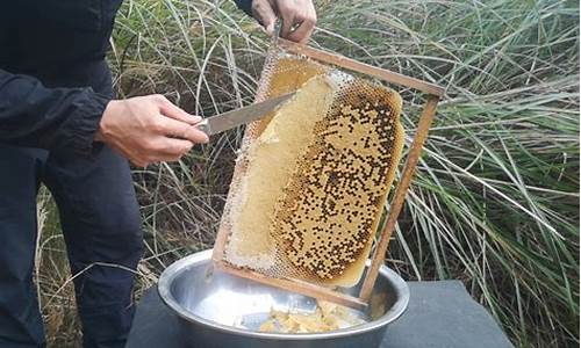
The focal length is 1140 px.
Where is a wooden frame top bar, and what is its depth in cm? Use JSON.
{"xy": [361, 67], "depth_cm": 143.4}
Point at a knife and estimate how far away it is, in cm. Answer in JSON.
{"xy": [241, 115], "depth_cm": 142.5}
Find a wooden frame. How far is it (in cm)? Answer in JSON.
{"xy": [396, 198], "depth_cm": 148.1}
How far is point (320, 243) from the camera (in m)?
1.527
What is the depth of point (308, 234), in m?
1.526
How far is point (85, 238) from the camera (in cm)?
182.8
